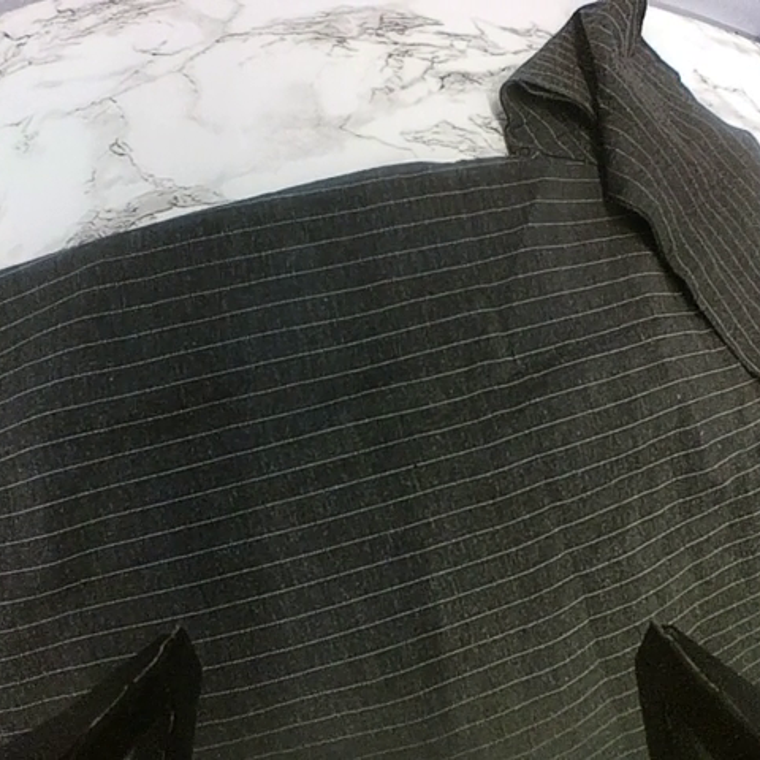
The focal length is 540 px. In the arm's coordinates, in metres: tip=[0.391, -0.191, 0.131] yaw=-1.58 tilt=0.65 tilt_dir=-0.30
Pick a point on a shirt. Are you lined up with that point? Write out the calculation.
Shirt: at (412, 431)
Going straight down, the gripper lands at: (358, 577)
Error right in the picture ~ 0.023 m
Error up in the picture ~ 0.060 m
Picture right, in the arm's axes = (cos(yaw), sin(yaw)) = (cos(-1.58), sin(-1.58)) = (-0.009, -1.000)
Picture up, in the arm's axes = (-sin(yaw), cos(yaw)) = (1.000, -0.009)
Move = error right * picture right + error up * picture up = 0.023 * (-0.009, -1.000) + 0.060 * (1.000, -0.009) = (0.060, -0.024) m
Target = tip + move = (0.391, -0.191) + (0.060, -0.024) = (0.451, -0.215) m
Length of the move = sqrt(0.060**2 + (-0.024)**2) = 0.065 m
Lined up (within 0.02 m)? 0.065 >= 0.02, so no
